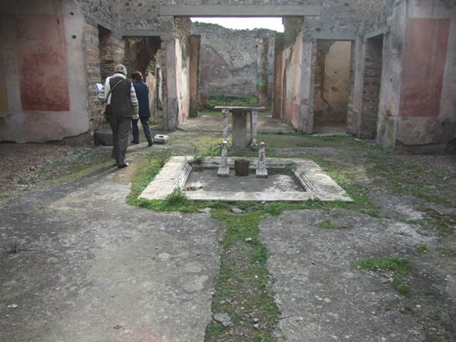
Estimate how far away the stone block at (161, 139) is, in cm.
932.8
